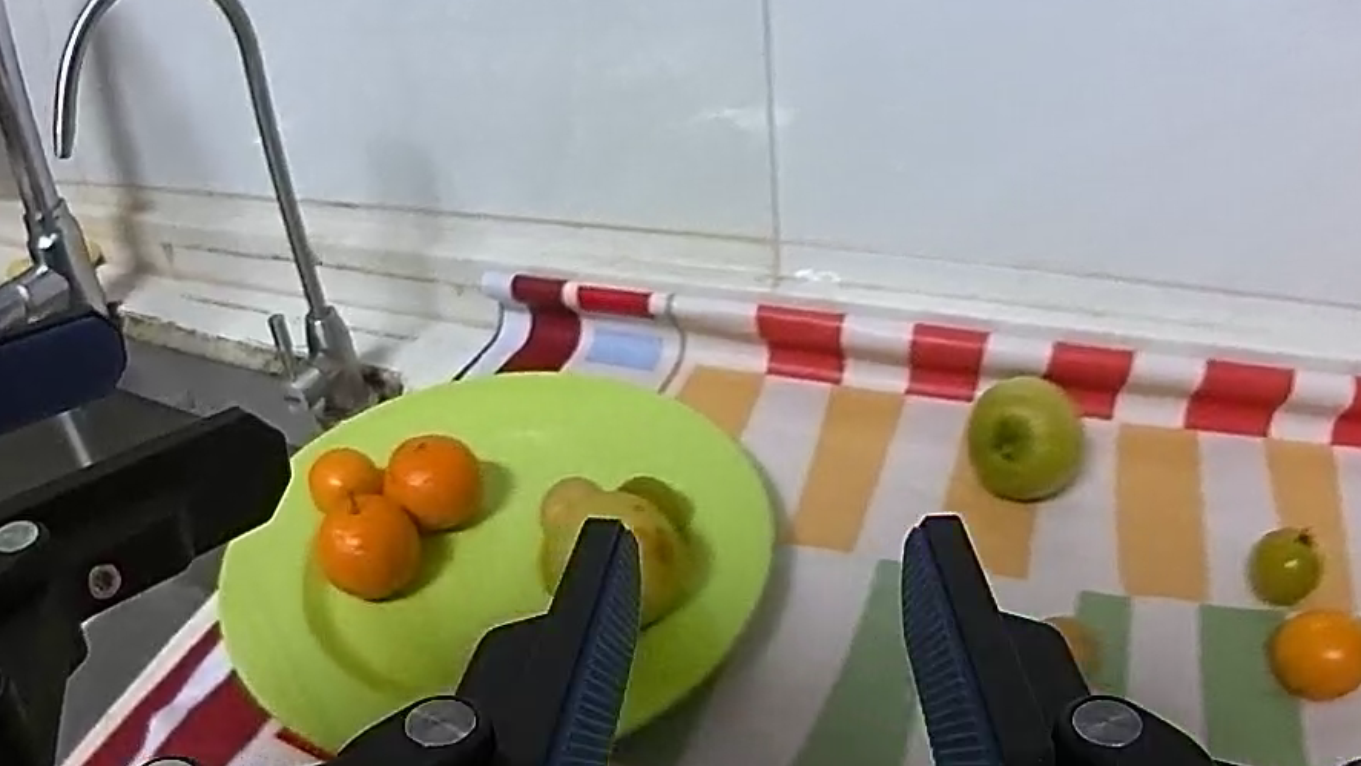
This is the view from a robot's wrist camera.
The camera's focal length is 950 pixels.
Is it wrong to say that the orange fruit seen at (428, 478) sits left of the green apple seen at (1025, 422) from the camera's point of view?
No
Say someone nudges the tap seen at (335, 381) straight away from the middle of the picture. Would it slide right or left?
Left
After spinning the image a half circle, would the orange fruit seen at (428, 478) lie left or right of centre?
Right
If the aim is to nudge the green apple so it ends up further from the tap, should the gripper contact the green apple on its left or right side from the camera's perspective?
Left
